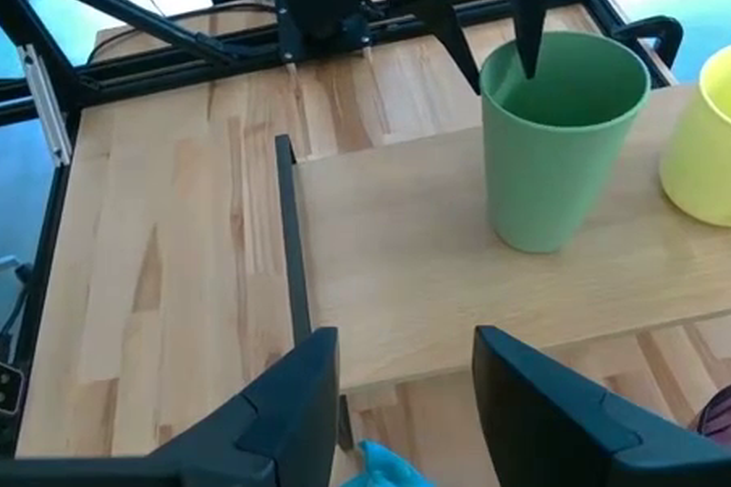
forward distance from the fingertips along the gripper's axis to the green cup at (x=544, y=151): 7.4 in
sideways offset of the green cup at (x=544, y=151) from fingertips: 3.4 in right
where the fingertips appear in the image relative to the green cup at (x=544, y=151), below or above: below
